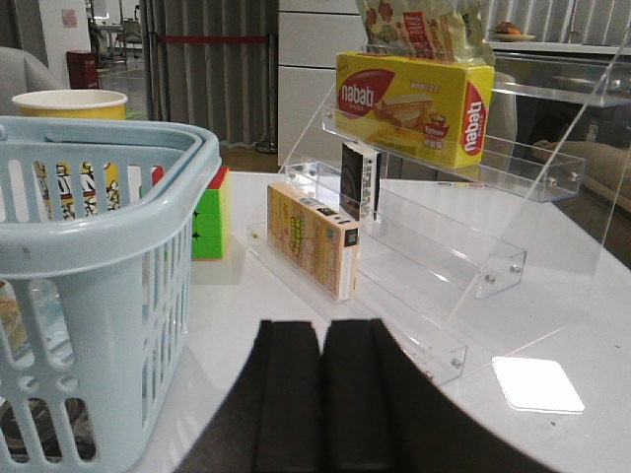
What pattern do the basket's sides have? Vertical slots
What's the camera's distance to the spot at pixel (487, 51)? Report lengths in cm. approximately 48.1 centimetres
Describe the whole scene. A white table holds a light blue-grey plastic basket on the left and a clear tiered display shelf with several packages on it. A dark gripper reaches in from the bottom of the view. Behind the table is an indoor space with white cabinets and a red barrier strap.
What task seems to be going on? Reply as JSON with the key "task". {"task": "arranging packaged goods between a basket and a clear tiered shelf"}
Range to the spot at (208, 216)? Report lengths in cm. approximately 55.6 centimetres
Check: the yellow Nabati wafer box at (414, 100) nearer than 30 centimetres to camera? Reply YES or NO. NO
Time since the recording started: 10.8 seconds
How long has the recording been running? The recording has been running for 10.8 seconds.
For this photo, is the spot at pixel (180, 144) or the spot at (311, 236) closer to the camera? the spot at pixel (180, 144)
